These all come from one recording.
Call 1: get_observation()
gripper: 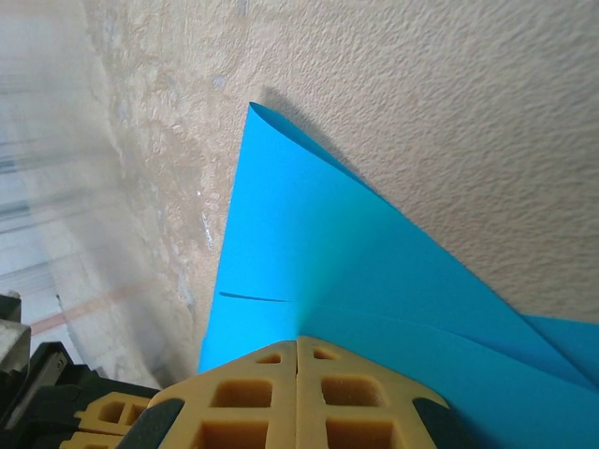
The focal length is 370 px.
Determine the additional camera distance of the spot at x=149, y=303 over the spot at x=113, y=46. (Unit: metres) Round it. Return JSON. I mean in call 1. {"estimate_m": 0.07}
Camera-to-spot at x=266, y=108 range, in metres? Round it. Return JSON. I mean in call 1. {"estimate_m": 0.08}
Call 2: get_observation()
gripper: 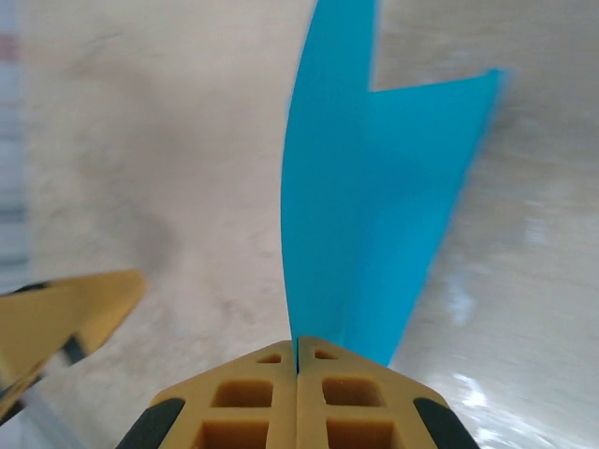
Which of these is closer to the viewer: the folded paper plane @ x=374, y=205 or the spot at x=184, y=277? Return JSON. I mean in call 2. {"estimate": "folded paper plane @ x=374, y=205"}
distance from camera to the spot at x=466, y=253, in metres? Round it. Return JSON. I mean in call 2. {"estimate_m": 0.16}
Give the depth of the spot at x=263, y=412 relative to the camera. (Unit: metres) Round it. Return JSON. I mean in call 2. {"estimate_m": 0.06}
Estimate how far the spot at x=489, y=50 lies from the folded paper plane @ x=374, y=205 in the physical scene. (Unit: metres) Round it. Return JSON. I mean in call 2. {"estimate_m": 0.08}
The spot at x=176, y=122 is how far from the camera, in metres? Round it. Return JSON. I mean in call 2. {"estimate_m": 0.28}
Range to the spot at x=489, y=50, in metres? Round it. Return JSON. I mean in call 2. {"estimate_m": 0.15}
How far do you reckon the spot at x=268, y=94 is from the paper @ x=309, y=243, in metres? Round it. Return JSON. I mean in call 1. {"estimate_m": 0.03}
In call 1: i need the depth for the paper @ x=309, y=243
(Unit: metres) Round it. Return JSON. {"estimate_m": 0.08}
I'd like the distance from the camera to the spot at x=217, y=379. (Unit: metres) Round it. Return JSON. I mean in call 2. {"estimate_m": 0.07}
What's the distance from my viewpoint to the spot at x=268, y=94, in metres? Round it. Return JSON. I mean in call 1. {"estimate_m": 0.08}
